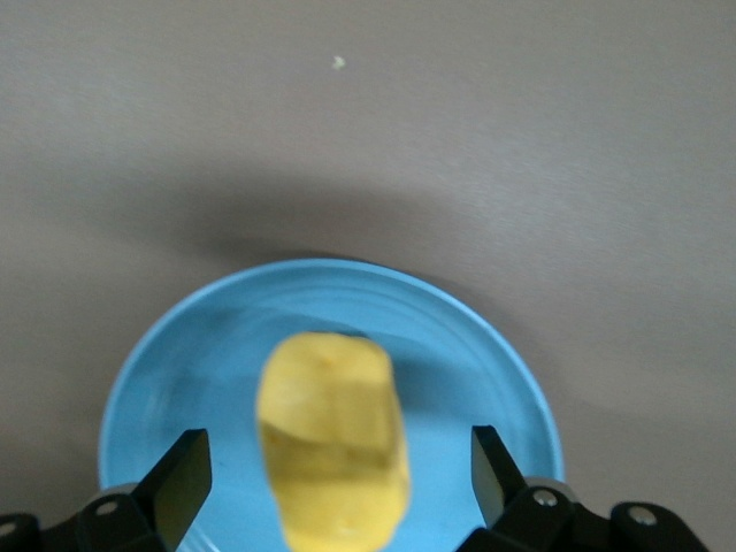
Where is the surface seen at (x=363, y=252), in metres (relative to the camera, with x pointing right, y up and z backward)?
(-0.003, 0.011, -0.198)

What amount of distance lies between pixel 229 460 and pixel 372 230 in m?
0.126

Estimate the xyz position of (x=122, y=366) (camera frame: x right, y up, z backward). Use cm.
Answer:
(-11.9, -4.3, -21.2)

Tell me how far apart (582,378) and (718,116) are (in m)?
0.123

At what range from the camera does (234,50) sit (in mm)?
189

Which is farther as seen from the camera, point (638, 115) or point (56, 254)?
point (56, 254)

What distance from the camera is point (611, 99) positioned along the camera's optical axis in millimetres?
183

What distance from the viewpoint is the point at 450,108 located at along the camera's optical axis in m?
0.187

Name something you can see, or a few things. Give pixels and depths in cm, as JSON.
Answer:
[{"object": "potato", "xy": [335, 442], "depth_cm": 15.7}, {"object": "blue plate", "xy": [460, 346], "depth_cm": 18.8}]

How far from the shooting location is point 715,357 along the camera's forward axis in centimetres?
19.5

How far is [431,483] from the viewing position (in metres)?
0.203

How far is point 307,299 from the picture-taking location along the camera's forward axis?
19.0 cm

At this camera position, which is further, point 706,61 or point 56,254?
point 56,254

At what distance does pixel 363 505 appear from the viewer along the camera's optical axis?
0.158 m

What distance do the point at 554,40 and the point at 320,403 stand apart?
0.171 metres

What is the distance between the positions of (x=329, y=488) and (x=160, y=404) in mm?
92

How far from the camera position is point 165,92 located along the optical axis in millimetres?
193
